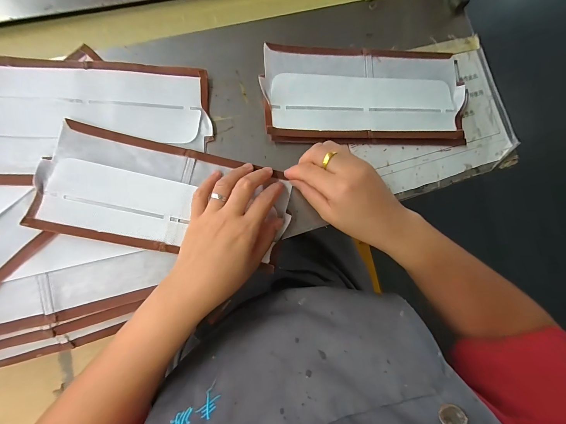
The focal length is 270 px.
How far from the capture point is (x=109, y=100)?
0.263 meters

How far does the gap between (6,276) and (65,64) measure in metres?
0.208

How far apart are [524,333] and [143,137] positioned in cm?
40.7

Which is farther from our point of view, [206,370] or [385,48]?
[385,48]

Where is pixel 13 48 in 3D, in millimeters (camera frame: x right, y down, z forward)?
(-260, -158, 257)

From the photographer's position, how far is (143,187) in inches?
10.25

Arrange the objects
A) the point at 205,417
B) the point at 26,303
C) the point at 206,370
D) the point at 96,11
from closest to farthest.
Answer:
the point at 205,417, the point at 206,370, the point at 26,303, the point at 96,11

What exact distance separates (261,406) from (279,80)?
0.292 m

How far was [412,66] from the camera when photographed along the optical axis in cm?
31.5

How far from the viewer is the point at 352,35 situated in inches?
12.36

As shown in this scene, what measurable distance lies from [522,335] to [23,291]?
0.454 m

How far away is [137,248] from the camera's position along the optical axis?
256 millimetres

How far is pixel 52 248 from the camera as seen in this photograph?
245 millimetres

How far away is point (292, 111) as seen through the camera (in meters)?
0.288

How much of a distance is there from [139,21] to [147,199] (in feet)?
0.618

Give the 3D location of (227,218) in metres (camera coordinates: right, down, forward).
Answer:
(-0.049, 0.006, 0.235)

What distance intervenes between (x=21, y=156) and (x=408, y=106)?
398 mm

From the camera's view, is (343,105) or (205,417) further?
(343,105)

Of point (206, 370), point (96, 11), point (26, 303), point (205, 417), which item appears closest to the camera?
point (205, 417)

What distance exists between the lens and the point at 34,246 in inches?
9.59

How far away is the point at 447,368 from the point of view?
176 millimetres

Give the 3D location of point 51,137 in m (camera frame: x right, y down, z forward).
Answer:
(-0.218, -0.070, 0.251)
